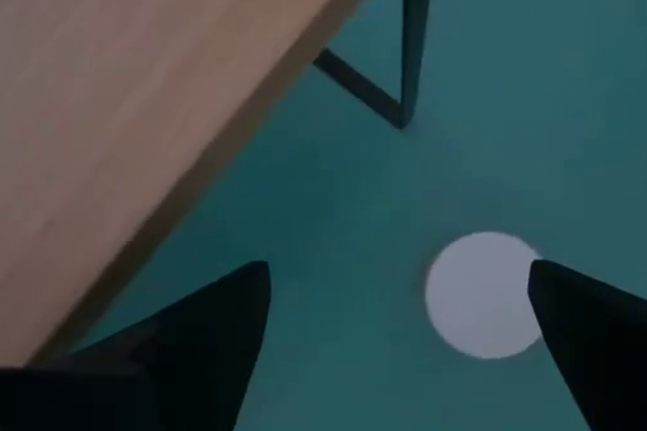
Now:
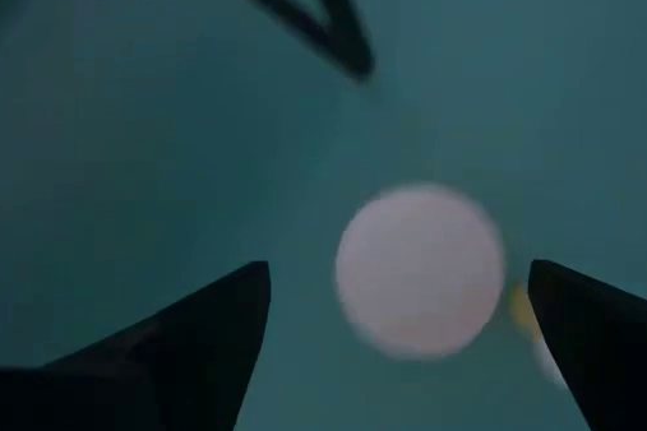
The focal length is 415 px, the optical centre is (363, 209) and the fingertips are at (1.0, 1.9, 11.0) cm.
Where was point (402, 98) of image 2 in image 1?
[444, 146]
